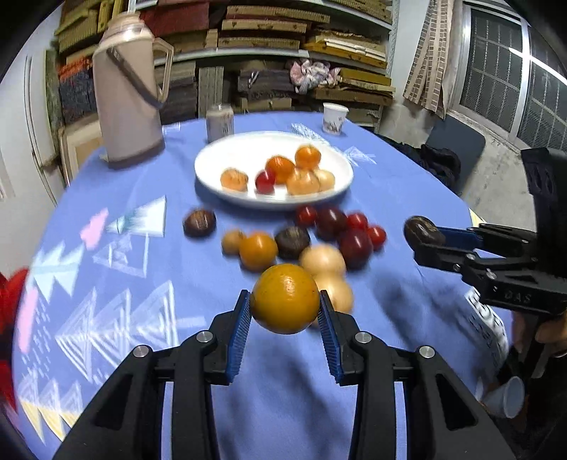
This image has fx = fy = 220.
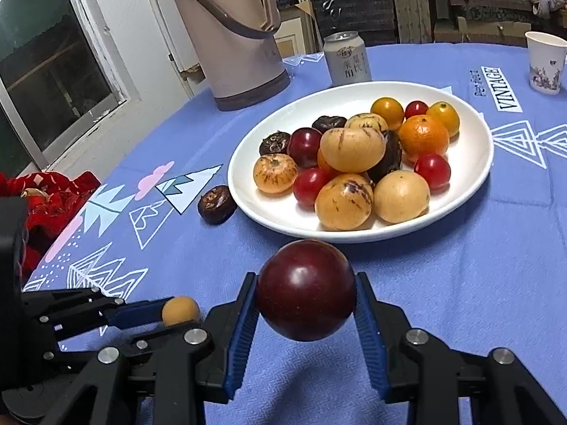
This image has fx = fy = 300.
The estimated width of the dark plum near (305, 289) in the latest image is 39mm.
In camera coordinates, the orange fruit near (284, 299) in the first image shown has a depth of 98mm.
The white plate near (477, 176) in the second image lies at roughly 197mm from the camera.
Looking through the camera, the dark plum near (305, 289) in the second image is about 101mm away.
